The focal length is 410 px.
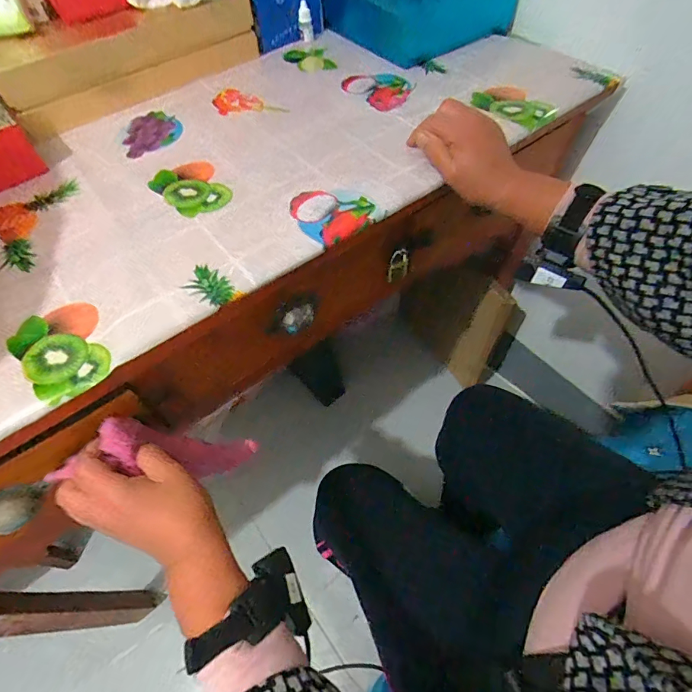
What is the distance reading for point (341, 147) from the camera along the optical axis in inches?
19.94

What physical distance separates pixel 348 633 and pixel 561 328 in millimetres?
859

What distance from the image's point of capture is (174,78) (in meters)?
0.629

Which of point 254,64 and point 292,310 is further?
point 254,64

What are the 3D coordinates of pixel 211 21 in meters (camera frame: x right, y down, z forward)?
(-0.194, -0.470, 0.600)

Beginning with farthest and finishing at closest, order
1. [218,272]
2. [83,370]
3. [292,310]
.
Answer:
[292,310] > [218,272] > [83,370]

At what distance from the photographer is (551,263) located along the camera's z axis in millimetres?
461

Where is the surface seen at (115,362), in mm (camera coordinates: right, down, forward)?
(-194, 14, 349)

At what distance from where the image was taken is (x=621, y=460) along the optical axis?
57.7cm

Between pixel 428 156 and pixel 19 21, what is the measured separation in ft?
1.783

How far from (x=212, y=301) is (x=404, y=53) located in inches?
25.53

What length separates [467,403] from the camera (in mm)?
700

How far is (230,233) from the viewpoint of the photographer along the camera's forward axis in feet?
1.435

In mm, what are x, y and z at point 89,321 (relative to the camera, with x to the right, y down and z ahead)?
(-233, -22, 376)

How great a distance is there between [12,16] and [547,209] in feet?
2.283

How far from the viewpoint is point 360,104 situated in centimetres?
57.4

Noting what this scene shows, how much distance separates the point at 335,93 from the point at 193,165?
9.29 inches

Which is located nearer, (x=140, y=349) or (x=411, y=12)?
(x=140, y=349)

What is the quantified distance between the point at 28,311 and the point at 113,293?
0.081 m

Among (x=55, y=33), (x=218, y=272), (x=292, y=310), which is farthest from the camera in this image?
(x=55, y=33)

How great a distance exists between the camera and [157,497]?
0.339 meters

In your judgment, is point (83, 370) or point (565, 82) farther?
point (565, 82)

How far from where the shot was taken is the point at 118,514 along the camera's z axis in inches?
13.02
